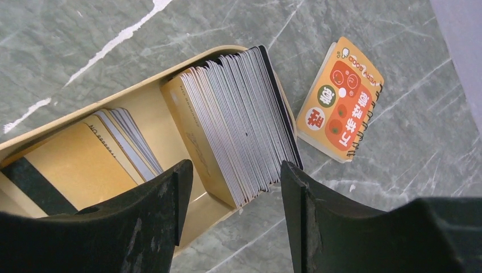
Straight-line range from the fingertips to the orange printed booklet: 14.2cm.
